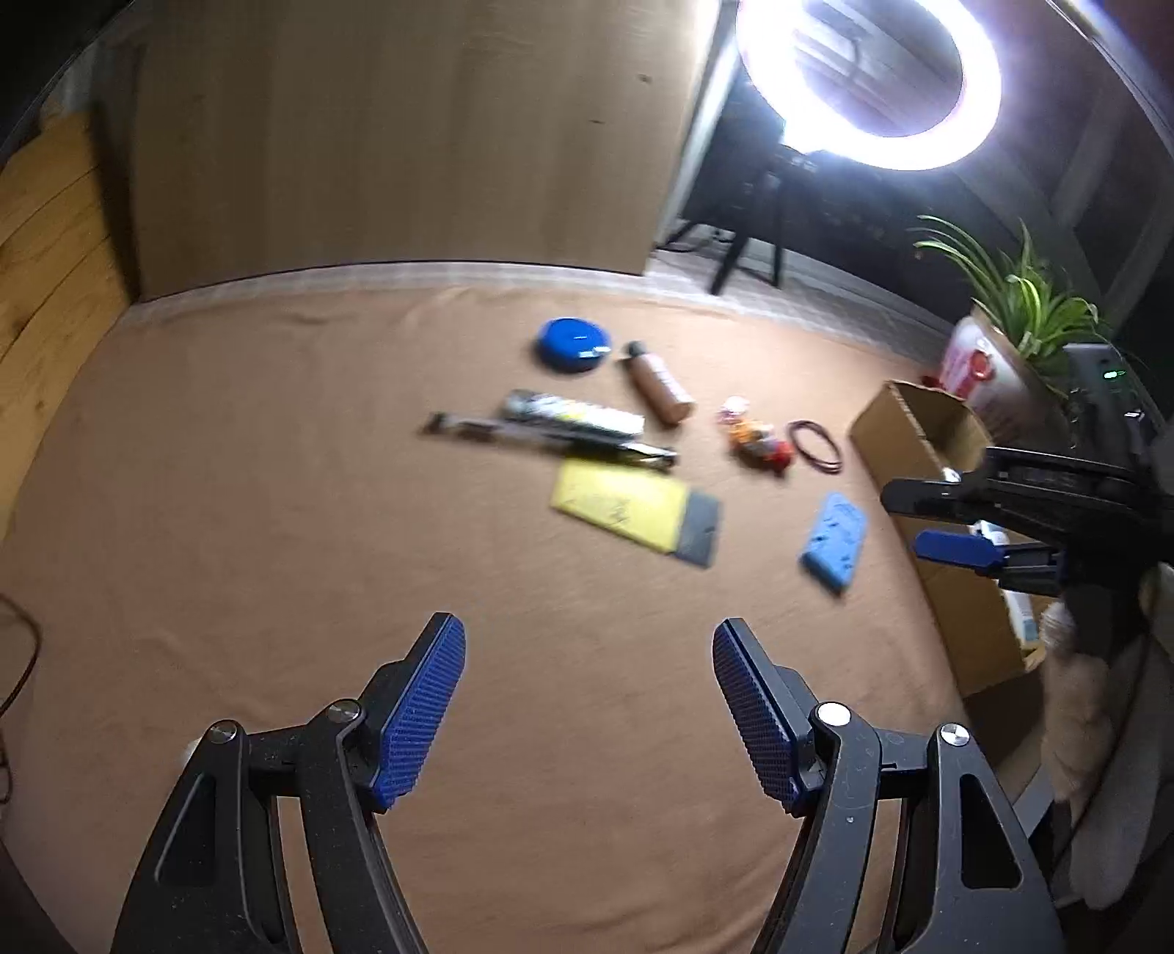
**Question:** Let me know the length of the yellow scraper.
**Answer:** ~97 mm

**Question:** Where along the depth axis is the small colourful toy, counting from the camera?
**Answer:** ~289 mm

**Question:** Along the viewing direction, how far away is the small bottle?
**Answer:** ~297 mm

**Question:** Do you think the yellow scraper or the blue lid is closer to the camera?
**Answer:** The yellow scraper

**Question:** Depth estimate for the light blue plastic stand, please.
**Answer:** ~268 mm

